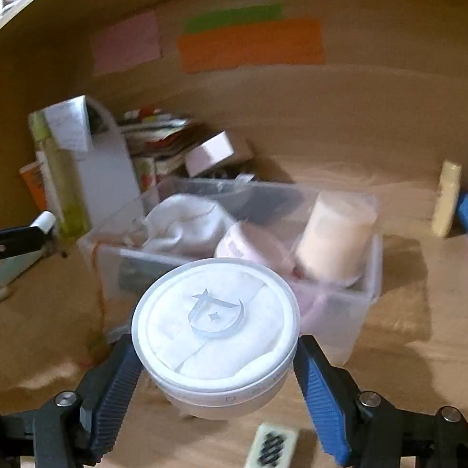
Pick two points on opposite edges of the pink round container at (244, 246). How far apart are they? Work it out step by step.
Real size ≈ 6.1 cm
Edge pixels: (223, 236), (293, 258)
Apparent size = √((293 − 223)² + (258 − 236)²) = 73 px
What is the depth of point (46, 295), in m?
0.33
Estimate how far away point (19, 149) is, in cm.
39.3
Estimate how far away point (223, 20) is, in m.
0.30
